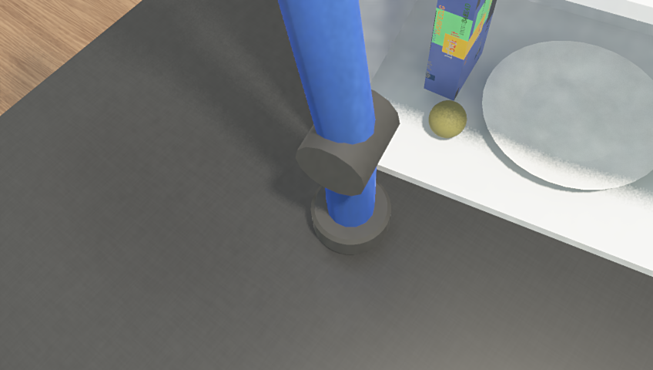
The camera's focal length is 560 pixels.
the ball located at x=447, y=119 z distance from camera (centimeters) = 61
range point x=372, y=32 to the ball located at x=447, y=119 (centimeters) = 13
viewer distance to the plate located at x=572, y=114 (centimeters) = 65
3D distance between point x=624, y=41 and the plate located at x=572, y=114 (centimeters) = 14
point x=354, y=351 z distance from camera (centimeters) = 55
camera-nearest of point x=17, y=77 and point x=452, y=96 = point x=452, y=96
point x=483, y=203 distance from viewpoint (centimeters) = 60
